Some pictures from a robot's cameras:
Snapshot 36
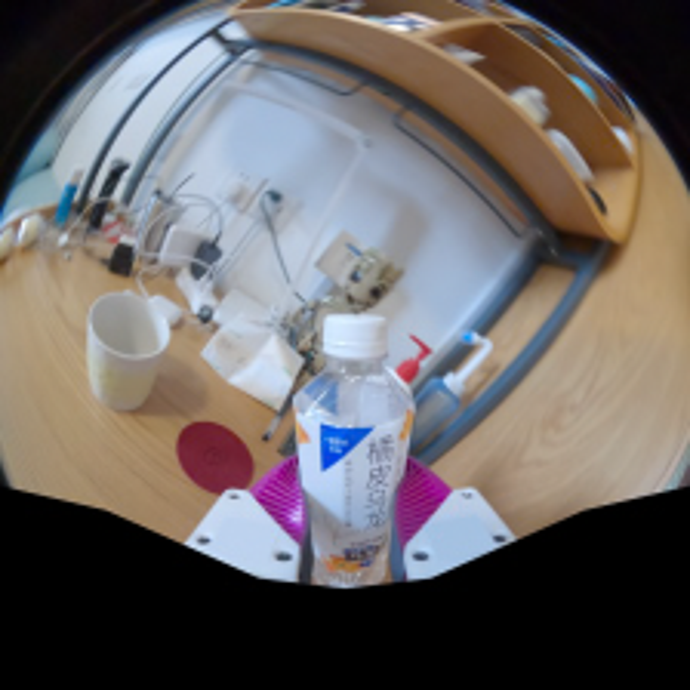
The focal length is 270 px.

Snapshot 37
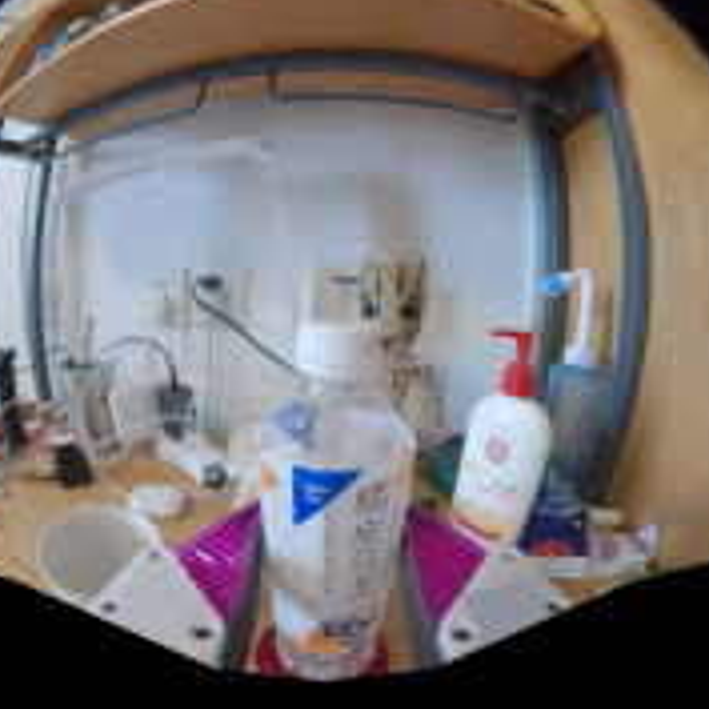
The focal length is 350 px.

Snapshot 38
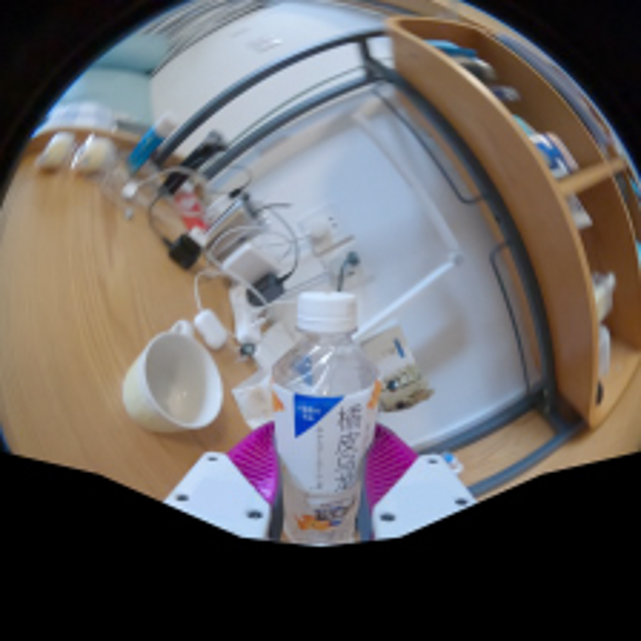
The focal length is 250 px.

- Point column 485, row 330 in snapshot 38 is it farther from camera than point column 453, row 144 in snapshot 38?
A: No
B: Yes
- B
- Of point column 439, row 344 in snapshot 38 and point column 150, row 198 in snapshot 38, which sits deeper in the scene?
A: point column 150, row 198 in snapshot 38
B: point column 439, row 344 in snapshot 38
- B
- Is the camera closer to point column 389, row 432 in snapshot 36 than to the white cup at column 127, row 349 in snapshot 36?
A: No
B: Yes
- B
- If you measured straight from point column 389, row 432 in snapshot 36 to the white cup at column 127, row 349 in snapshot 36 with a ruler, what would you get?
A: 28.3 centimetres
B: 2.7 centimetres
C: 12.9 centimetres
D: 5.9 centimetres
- A
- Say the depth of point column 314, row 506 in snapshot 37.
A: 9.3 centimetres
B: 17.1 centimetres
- A
